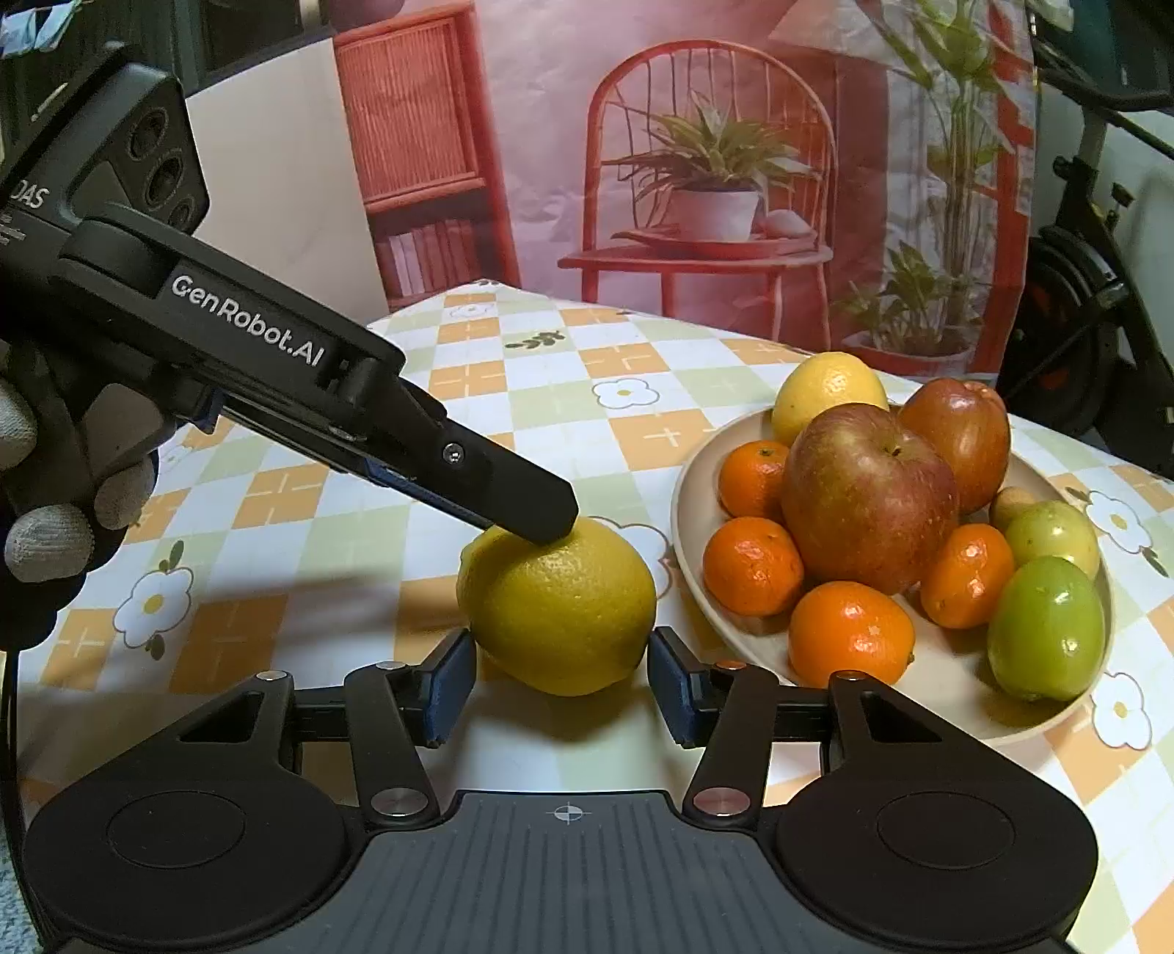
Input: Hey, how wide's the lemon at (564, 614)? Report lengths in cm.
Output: 4.8 cm
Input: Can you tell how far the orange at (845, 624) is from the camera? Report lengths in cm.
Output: 14.3 cm
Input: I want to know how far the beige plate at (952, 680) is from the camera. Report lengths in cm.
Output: 15.0 cm
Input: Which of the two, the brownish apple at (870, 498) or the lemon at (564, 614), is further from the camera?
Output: the brownish apple
